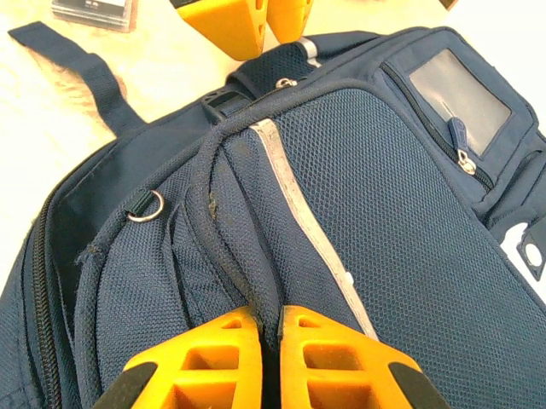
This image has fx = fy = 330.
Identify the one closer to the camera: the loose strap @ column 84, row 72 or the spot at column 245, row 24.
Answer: Pretty sure it's the spot at column 245, row 24.
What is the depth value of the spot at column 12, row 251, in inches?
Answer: Roughly 6.9 in from the viewpoint.
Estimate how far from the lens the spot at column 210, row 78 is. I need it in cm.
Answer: 28.1 cm or so.
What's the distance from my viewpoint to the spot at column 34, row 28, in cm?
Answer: About 24.2 cm.
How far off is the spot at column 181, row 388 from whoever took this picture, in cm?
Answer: Estimated at 5.9 cm.
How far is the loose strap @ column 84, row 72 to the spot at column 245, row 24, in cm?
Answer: About 15.9 cm.
